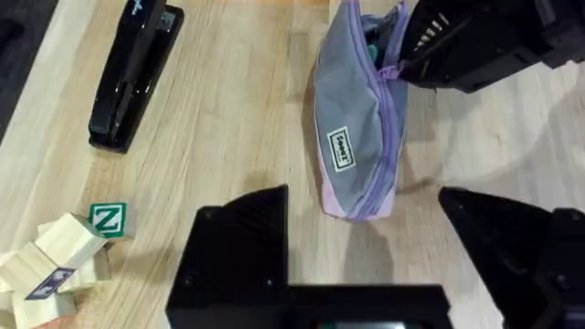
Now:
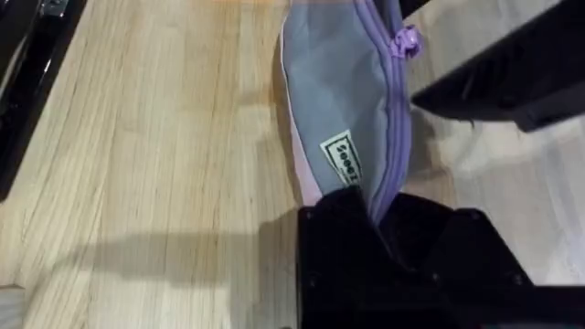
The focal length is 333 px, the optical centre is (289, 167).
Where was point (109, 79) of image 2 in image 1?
[196, 77]
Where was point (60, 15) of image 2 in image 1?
[167, 30]
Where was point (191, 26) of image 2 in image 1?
[255, 42]
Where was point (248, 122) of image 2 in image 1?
[291, 115]
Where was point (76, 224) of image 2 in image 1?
[171, 173]
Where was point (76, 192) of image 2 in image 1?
[171, 152]
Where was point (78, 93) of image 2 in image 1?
[175, 85]
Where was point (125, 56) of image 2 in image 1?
[208, 61]
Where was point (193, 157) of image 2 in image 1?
[251, 136]
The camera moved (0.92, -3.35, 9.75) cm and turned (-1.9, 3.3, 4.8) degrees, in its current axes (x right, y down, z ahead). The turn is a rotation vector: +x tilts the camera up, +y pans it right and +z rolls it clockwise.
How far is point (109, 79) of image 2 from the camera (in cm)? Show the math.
In image 1: (196, 77)
Lens distortion: small
Corrected for the turn = (196, 77) rotated by (1.9, -3.3, -4.8) degrees = (166, 72)
Shift in x = 166 - 109 = 57 px
Pixels from centre = 166 - 289 = -123 px
Depth = (focal length * move right - pixels from centre * move ahead) / shift = (333 * 0.92 - (-123) * 9.75) / 57 = (306.36 - (-1199.25)) / 57 = 1505.61 / 57 = 26.4 cm
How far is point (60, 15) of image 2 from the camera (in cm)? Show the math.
In image 1: (167, 30)
Lens distortion: small
Corrected for the turn = (167, 30) rotated by (1.9, -3.3, -4.8) degrees = (131, 25)
Shift in x = 131 - 60 = 71 px
Pixels from centre = 131 - 289 = -158 px
Depth = (focal length * move right - pixels from centre * move ahead) / shift = (333 * 0.92 - (-158) * 9.75) / 71 = (306.36 - (-1540.5)) / 71 = 1846.86 / 71 = 26.0 cm
